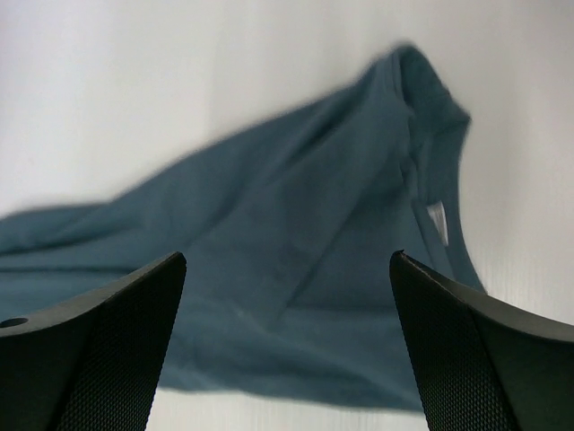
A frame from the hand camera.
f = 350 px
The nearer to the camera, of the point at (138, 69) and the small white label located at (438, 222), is the small white label located at (438, 222).
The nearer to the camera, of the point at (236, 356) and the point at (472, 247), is the point at (472, 247).
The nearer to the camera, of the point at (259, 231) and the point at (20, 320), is the point at (20, 320).
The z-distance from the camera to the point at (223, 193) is 30.1 centimetres.
